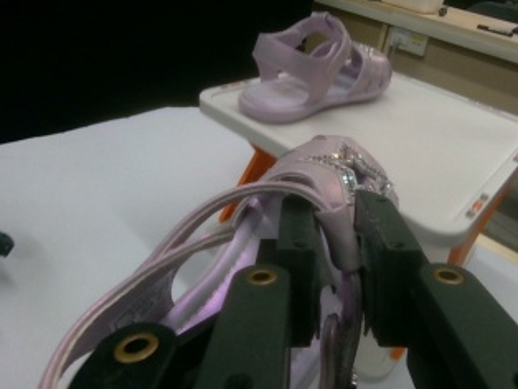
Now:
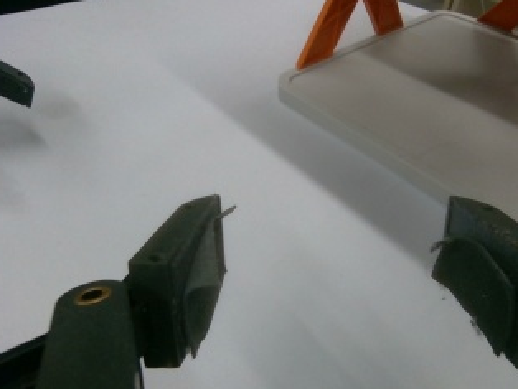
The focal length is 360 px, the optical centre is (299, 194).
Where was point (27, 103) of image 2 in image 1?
[4, 254]
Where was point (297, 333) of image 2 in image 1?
out of view
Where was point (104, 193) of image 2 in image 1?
[66, 328]
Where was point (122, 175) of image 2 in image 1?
[80, 312]
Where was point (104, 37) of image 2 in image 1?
[62, 176]
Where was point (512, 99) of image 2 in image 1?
hidden
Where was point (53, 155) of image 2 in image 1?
[23, 295]
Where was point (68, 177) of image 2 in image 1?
[36, 314]
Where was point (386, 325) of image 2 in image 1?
out of view
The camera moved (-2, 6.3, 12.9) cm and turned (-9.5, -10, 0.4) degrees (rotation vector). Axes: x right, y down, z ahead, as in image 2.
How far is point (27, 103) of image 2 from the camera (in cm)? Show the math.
In image 1: (4, 254)
Lens distortion: small
Without the rotation = (4, 254) rotated by (9.5, 10, -0.4) degrees = (100, 192)
Parallax in y = 192 - 103 = 89 px
Pixels from centre = 192 - 194 = -2 px
Depth = (focal length * move down - pixels from centre * move ahead) / parallax = (360 * 6.3 - (-2) * 12.9) / 89 = (2268 - (-25.8)) / 89 = 2293.8 / 89 = 25.8 cm
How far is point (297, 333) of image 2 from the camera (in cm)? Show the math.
In image 1: out of view, so can't triangulate
Depth: about 16.5 cm
